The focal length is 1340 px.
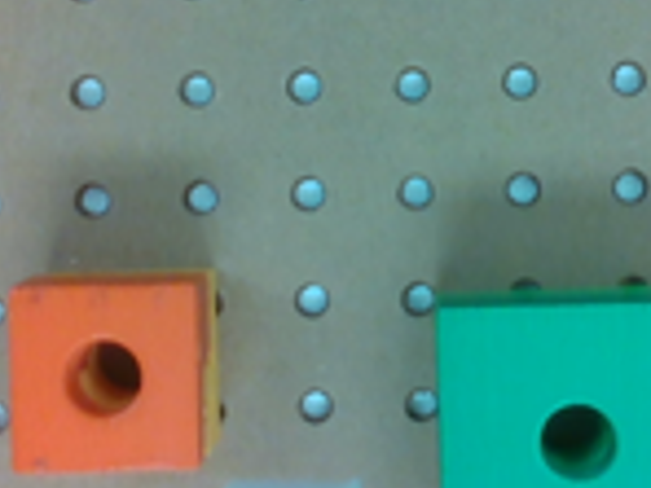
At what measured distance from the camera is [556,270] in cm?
31.5

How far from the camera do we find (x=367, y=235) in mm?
317

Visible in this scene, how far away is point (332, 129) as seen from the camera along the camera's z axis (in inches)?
12.42

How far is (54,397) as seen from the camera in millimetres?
295

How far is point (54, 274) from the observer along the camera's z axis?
0.322 m

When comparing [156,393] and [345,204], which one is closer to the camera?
[156,393]

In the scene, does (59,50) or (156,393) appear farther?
(59,50)

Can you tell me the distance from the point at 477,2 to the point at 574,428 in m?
0.102

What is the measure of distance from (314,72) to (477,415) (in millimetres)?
88

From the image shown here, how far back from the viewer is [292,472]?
0.325 meters

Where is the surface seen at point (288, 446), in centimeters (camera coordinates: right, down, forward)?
(-0.9, 4.8, 32.4)

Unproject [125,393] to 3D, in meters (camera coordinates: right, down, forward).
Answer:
(-0.045, 0.034, 0.314)

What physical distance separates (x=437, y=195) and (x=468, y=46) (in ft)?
0.117

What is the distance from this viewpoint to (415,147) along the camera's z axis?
12.38 inches

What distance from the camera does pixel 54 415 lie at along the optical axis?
29.5cm

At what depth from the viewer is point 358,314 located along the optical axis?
1.048 ft

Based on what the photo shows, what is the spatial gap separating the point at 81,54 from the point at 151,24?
1.8 centimetres

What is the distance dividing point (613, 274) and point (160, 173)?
0.358ft

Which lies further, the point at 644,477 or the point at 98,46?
the point at 98,46

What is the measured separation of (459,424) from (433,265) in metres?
0.043

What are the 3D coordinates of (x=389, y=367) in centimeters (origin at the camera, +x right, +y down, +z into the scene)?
(1.5, 2.9, 32.0)
